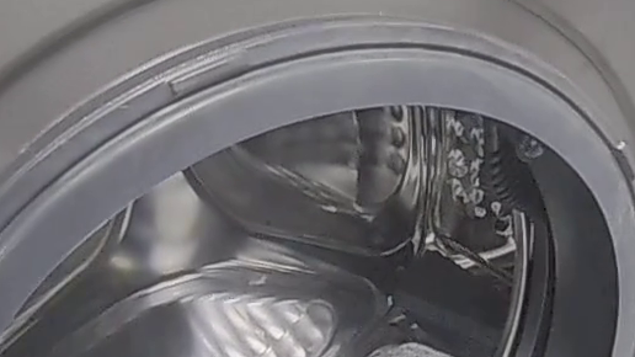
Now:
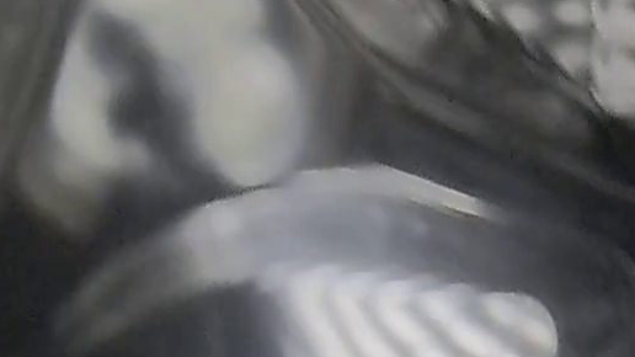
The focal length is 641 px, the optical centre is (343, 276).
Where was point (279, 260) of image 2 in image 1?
[194, 292]
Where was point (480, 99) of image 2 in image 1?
[289, 223]
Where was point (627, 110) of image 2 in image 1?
[375, 211]
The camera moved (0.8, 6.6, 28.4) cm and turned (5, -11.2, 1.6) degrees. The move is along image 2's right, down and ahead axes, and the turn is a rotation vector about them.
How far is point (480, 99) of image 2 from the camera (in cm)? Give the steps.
Same point in image 1: (289, 223)
Lens distortion: small
With the camera's turn undone = (289, 223) rotated by (-5, 11.2, -1.6) degrees = (414, 279)
Parallax in y = 279 - 99 = 180 px
Pixels from centre = 279 - 276 = 3 px
Depth = (focal length * move down - pixels from centre * move ahead) / parallax = (641 * 6.6 - 3 * 28.4) / 180 = (4230.6 - 85.2) / 180 = 4145.4 / 180 = 23.0 cm
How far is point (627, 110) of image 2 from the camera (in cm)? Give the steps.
Same point in image 1: (375, 211)
Lens distortion: too large to triangulate
Depth ~ 27.6 cm
